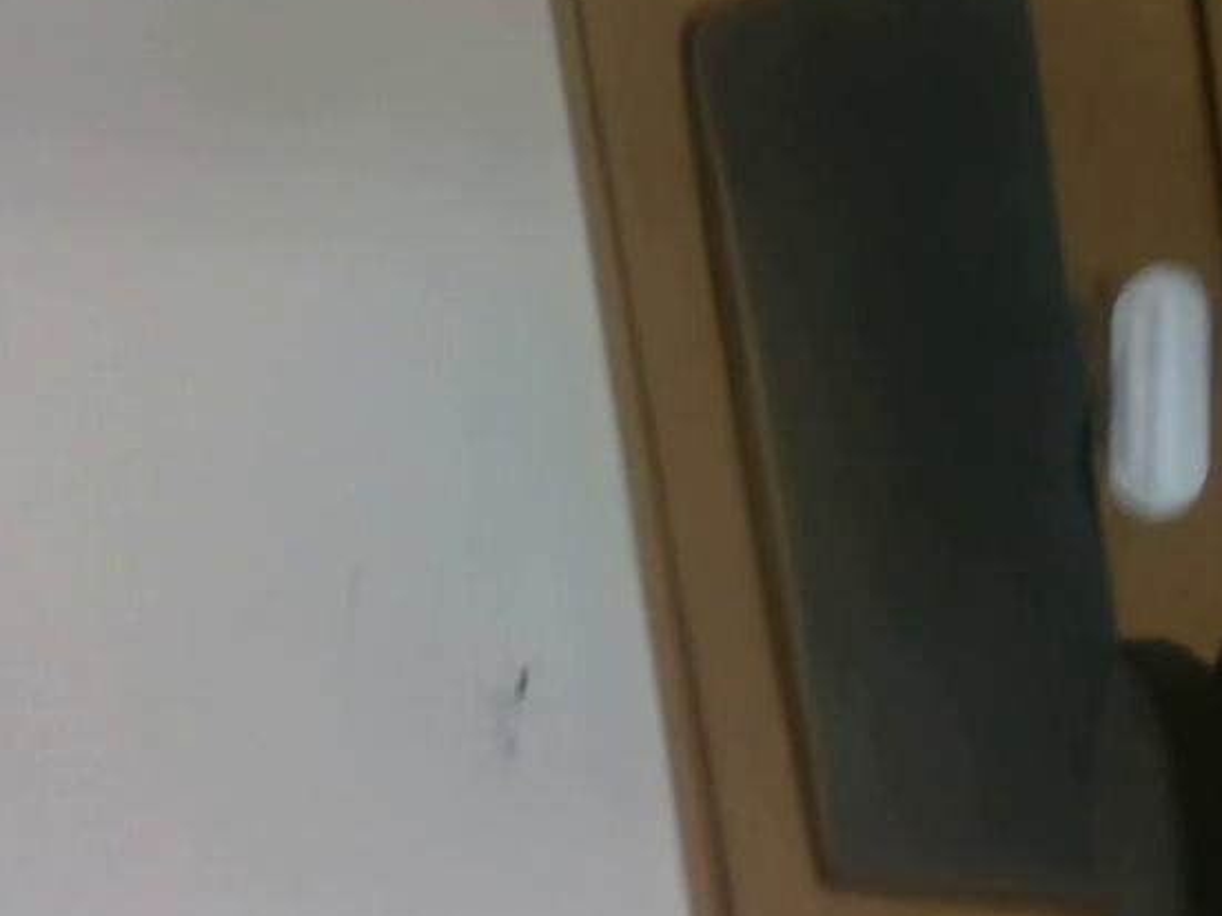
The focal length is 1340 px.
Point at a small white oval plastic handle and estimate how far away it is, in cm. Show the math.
Location: (1161, 327)
Edges: (1159, 265), (1159, 520)
Span in the image = 520 - 265 = 255 px
Actual span ≈ 4.4 cm
Depth = focal length * actual span / span in the image = 1340 * 4.4 / 255 = 23.1 cm
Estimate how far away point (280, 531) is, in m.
0.240
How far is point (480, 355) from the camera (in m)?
0.284
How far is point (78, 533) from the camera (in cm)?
21.2
